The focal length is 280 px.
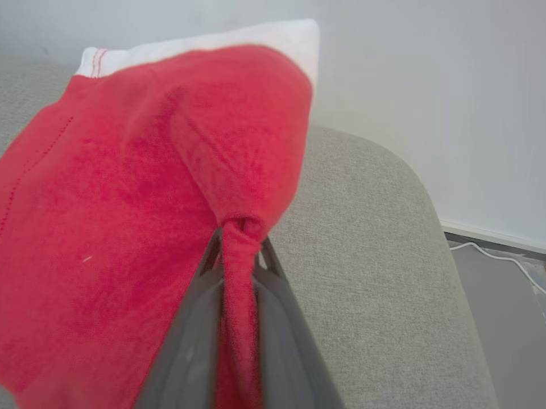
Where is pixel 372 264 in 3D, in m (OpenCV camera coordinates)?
(0.069, 0.042, 0.202)

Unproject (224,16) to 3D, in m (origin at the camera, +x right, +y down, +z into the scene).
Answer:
(-0.057, -0.226, 0.328)

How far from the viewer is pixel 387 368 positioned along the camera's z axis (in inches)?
6.55

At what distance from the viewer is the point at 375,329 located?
6.88 inches

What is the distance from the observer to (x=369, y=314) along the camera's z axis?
0.18 meters

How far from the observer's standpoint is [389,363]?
16.9cm

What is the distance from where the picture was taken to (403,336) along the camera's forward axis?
7.16 inches

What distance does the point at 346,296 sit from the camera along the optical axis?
0.591ft

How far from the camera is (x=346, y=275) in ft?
0.62

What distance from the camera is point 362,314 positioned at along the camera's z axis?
177 mm

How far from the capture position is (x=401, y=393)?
0.16 metres
